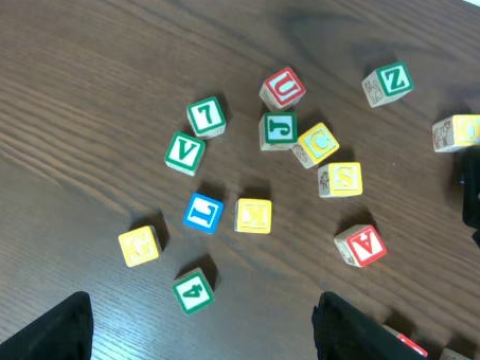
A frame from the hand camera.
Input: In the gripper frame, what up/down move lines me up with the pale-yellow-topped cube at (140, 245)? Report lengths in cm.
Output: down by 10.8 centimetres
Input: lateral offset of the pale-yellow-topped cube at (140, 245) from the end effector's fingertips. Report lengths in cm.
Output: left by 5.4 centimetres
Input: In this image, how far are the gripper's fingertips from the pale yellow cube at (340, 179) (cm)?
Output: about 26.0 centimetres
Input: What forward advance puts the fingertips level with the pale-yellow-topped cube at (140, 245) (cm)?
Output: about 18.6 centimetres
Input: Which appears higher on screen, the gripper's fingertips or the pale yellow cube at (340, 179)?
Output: the pale yellow cube at (340, 179)
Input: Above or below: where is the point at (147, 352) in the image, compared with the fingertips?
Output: below
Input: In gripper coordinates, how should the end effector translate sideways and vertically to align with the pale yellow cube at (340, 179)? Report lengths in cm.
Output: right by 12.9 centimetres; down by 5.8 centimetres
